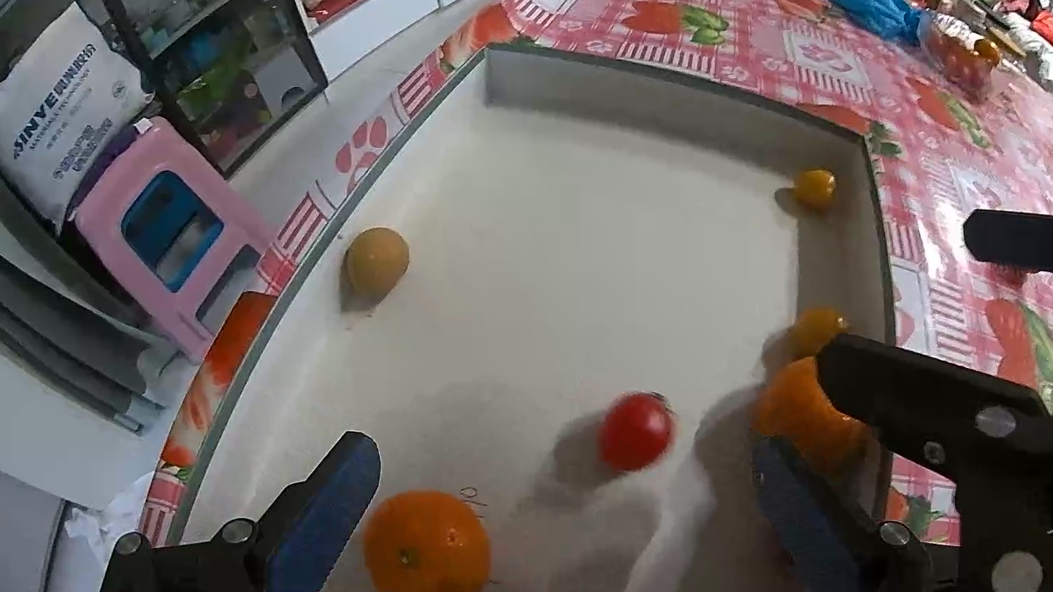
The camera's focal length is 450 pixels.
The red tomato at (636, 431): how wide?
Around 2.4 centimetres.

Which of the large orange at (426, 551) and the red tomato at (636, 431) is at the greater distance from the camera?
The red tomato.

